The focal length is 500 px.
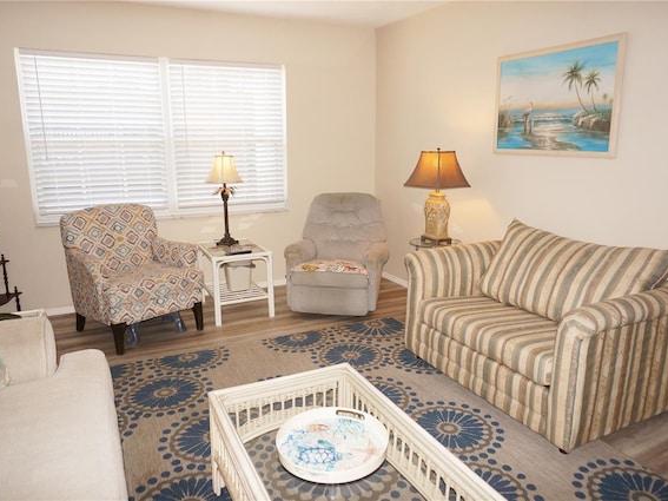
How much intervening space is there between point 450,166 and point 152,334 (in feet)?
8.21

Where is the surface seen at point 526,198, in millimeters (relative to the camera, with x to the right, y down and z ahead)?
(1329, -359, 3432)

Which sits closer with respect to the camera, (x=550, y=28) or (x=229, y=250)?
(x=550, y=28)

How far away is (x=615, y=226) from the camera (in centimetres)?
284

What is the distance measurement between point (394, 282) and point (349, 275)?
1364 millimetres

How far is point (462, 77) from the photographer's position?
3.92 metres

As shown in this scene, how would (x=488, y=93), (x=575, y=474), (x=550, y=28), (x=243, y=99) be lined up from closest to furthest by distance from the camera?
(x=575, y=474), (x=550, y=28), (x=488, y=93), (x=243, y=99)

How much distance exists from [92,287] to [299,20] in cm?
295

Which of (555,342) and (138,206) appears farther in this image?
(138,206)

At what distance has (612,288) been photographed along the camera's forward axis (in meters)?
2.42

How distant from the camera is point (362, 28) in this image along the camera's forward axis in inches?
193

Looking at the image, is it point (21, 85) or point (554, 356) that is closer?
point (554, 356)

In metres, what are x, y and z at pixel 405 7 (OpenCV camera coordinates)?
(0.59, -2.00, 4.12)

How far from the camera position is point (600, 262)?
255 cm

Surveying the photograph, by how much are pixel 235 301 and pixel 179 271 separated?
602 millimetres

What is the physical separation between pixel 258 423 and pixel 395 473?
2.03ft

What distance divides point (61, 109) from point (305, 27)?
2.21 metres

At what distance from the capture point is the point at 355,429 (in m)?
1.82

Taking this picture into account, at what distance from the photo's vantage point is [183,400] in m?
2.76

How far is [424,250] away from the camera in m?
3.18

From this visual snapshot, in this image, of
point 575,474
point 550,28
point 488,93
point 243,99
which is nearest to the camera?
point 575,474

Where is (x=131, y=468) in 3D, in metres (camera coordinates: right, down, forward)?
(-0.88, 0.95, 2.21)

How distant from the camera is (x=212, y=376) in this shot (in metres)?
3.04
